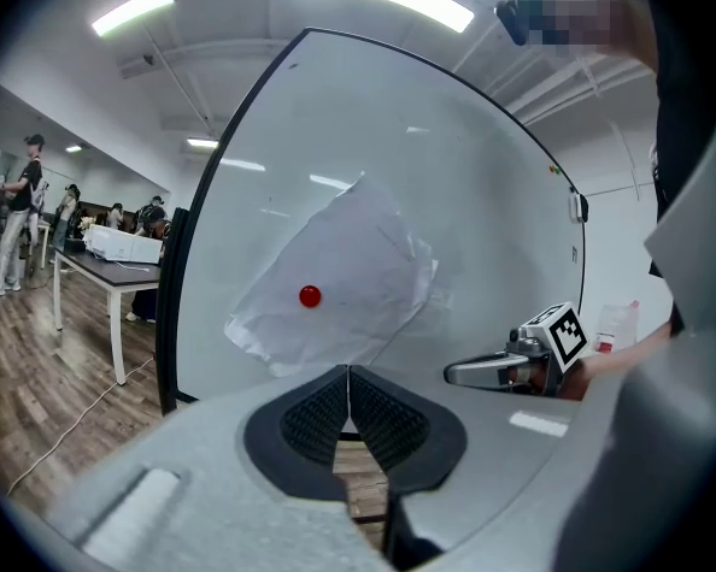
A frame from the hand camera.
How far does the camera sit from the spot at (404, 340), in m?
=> 0.292m
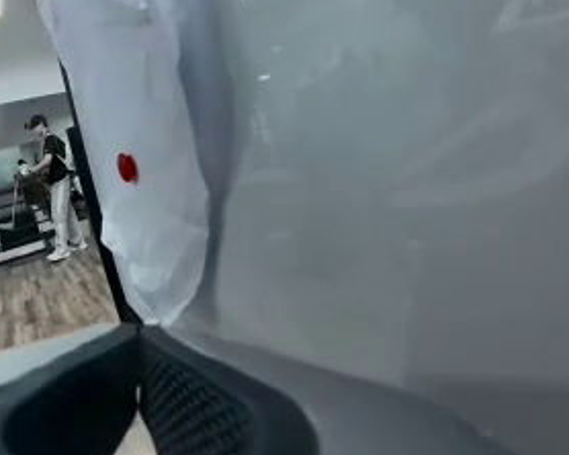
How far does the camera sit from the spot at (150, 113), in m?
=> 0.189m
